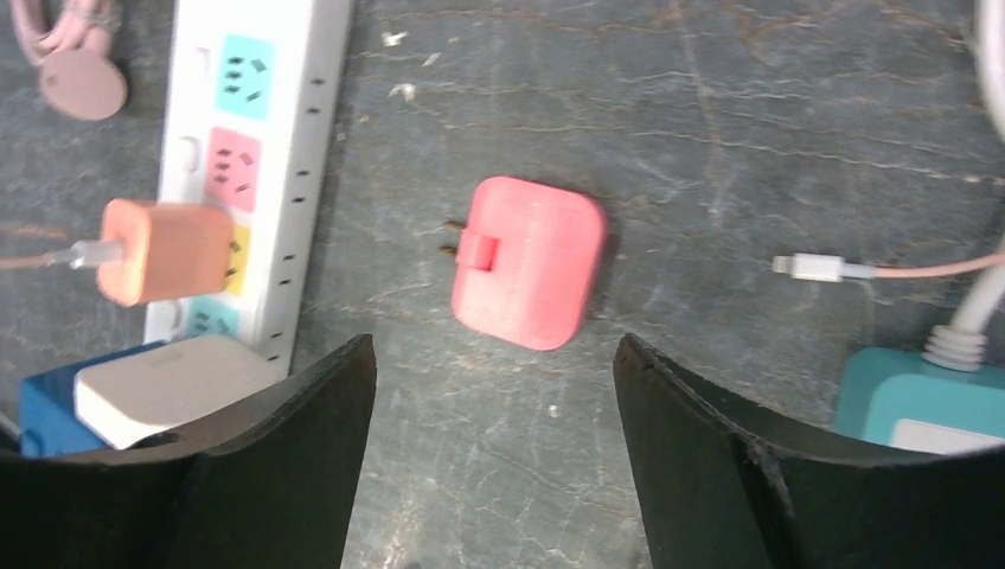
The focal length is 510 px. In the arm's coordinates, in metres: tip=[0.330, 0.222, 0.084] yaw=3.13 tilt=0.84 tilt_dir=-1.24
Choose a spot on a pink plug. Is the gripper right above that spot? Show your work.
Pink plug: at (527, 262)
Going straight down, the gripper lands at: (549, 313)
Gap right in the picture ≈ -0.009 m
Gap up in the picture ≈ 0.020 m
Picture right, in the arm's axes = (cos(yaw), sin(yaw)) = (cos(3.13), sin(3.13)) = (-1.000, 0.012)
Picture up, in the arm's axes = (-sin(yaw), cos(yaw)) = (-0.012, -1.000)
Move = gap right × picture right + gap up × picture up = -0.009 × (-1.000, 0.012) + 0.020 × (-0.012, -1.000) = (0.009, -0.020) m
New position = tip + move = (0.330, 0.222) + (0.009, -0.020) = (0.339, 0.202) m
Length of the move = √(0.009² + (-0.020)²) = 0.022 m
Lined up (within 0.02 m)? 0.022 ≥ 0.02, so no
